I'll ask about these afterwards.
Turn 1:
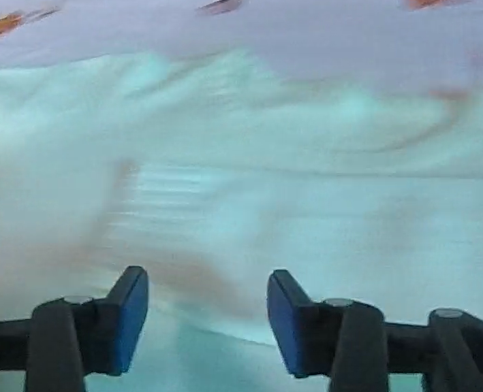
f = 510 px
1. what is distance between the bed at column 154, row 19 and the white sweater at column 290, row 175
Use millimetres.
226
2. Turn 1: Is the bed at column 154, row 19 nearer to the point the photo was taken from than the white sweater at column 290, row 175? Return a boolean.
false
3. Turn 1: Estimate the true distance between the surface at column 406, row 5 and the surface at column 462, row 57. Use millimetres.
84
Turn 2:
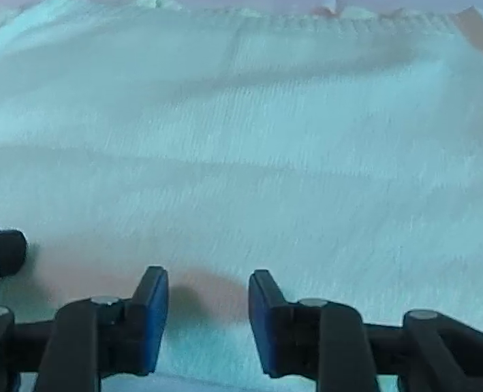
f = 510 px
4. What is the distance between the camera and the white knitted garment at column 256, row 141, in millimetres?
250
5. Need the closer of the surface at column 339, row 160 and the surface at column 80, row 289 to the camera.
surface at column 80, row 289
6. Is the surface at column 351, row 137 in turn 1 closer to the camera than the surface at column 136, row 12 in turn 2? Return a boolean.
true
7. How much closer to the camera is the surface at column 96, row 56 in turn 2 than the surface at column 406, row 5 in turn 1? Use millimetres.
48
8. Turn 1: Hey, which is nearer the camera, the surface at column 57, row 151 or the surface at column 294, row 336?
surface at column 294, row 336
